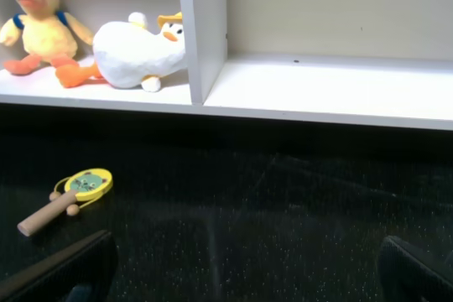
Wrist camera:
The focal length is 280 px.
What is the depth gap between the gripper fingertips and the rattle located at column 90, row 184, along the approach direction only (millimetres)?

187 mm

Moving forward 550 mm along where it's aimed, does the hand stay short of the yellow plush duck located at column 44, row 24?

no

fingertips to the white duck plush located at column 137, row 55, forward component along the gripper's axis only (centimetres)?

25 cm

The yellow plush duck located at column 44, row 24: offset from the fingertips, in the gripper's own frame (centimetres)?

left by 28 cm, up by 5 cm, forward by 33 cm

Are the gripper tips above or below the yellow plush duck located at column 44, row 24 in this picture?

below

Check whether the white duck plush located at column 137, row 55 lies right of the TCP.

no

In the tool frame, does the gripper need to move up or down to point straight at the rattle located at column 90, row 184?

down

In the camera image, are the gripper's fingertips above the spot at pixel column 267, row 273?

yes

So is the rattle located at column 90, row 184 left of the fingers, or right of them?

left

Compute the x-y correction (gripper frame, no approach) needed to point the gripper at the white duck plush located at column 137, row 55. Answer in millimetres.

left by 128 mm, up by 25 mm

